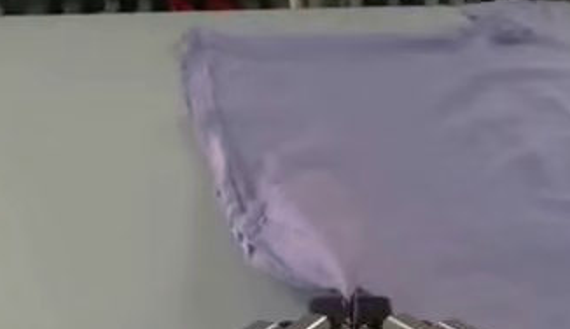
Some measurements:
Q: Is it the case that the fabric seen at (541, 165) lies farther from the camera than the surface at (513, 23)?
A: No
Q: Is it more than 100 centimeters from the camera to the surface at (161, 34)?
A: No
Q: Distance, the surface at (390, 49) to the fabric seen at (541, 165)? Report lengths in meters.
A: Roughly 0.201 meters.
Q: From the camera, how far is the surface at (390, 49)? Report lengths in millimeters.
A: That's 547 millimeters.
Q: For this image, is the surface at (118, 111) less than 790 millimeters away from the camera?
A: Yes
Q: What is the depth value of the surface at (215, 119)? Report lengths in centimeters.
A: It's about 42.5 centimeters away.
